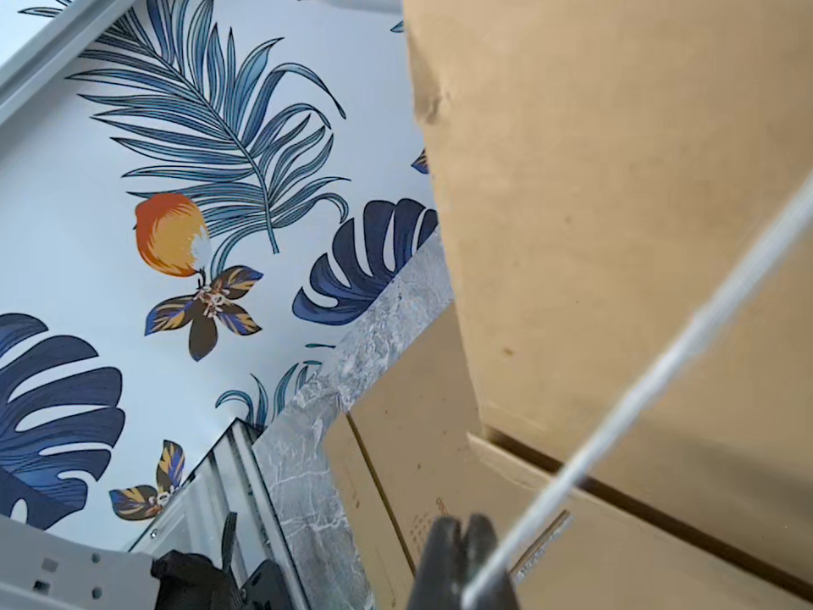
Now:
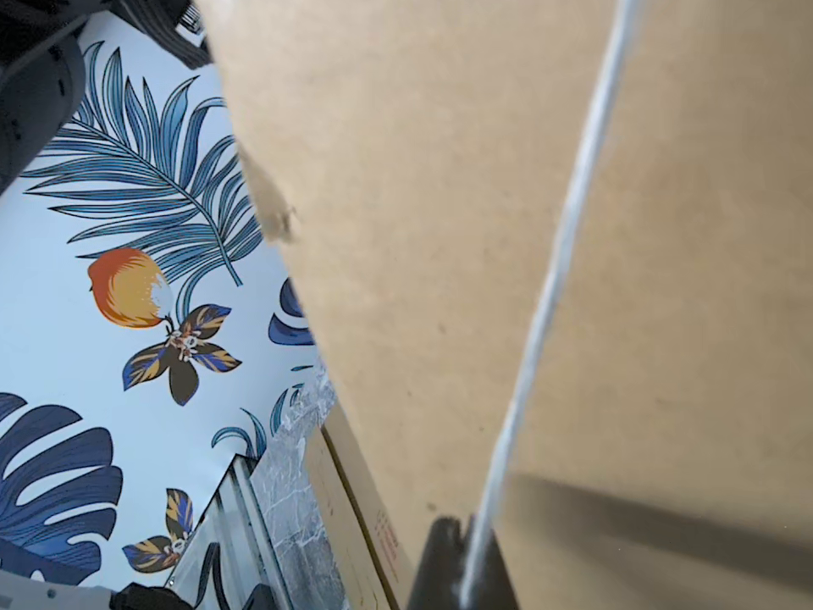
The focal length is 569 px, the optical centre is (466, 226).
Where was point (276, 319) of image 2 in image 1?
[302, 294]
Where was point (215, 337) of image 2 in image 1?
[242, 299]
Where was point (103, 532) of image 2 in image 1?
[94, 472]
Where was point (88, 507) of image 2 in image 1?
[85, 444]
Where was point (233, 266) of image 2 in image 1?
[274, 233]
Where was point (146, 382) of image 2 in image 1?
[167, 331]
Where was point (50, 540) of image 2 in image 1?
[41, 471]
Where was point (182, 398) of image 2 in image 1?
[198, 353]
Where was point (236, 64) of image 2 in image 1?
moved
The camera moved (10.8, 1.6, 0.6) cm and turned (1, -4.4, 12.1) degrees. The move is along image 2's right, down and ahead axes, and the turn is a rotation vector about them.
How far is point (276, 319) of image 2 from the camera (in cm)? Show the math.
Same point in image 1: (302, 294)
Lens distortion: small
Without the rotation = (302, 294) rotated by (-1, 4.4, -12.1) degrees = (366, 331)
Disparity in x = 366 - 276 = 90 px
Pixels from centre = 366 - 466 = -100 px
Depth = (focal length × move right - pixels from centre × move ahead) / disparity = (569 × 10.8 - (-100) × 0.6) / 90 = (6145.2 - (-60)) / 90 = 6205.2 / 90 = 68.9 cm
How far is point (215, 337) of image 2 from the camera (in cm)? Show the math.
Same point in image 1: (242, 299)
Lens distortion: small
Without the rotation = (242, 299) rotated by (-1, 4.4, -12.1) degrees = (311, 347)
Disparity in x = 311 - 215 = 96 px
Pixels from centre = 311 - 466 = -155 px
Depth = (focal length × move right - pixels from centre × move ahead) / disparity = (569 × 10.8 - (-155) × 0.6) / 96 = (6145.2 - (-93)) / 96 = 6238.2 / 96 = 65.0 cm
